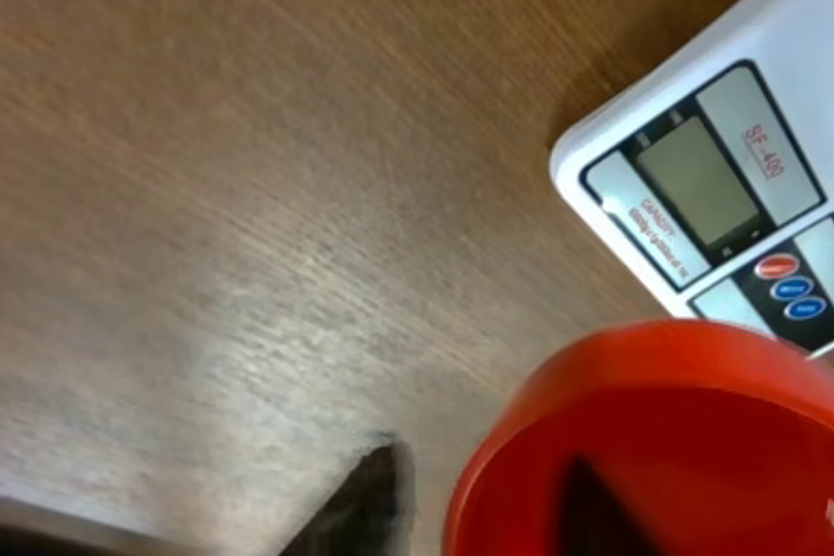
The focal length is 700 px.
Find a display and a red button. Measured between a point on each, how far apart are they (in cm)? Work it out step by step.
Display: at (687, 167), depth ~ 20.2 cm
Red button: at (777, 264), depth ~ 23.7 cm
Gap in the image plane ~ 5.0 cm
Depth gap = 23.7 - 20.2 = 3.5 cm
Straight-line distance = sqrt(gap in the image plane**2 + depth gap**2) = sqrt(5.0**2 + 3.5**2) = 6.1 cm
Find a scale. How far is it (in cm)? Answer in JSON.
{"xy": [773, 176], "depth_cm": 21.0}
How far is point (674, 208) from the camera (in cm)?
21.1
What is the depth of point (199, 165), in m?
0.182
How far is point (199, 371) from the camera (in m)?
0.220
